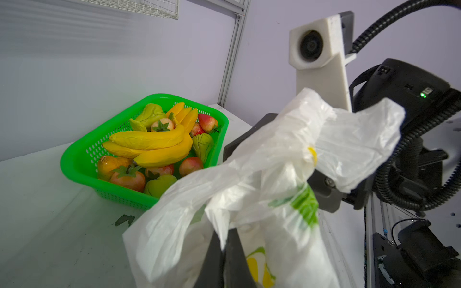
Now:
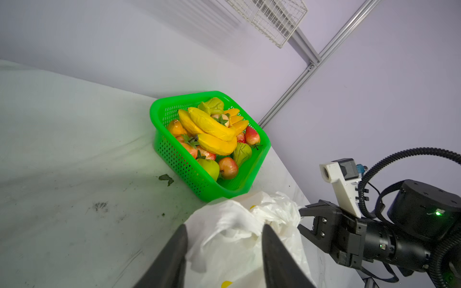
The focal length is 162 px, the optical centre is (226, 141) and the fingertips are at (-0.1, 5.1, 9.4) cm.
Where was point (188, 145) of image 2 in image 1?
[127, 177]
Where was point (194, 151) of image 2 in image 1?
[137, 179]
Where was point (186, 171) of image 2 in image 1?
[137, 205]
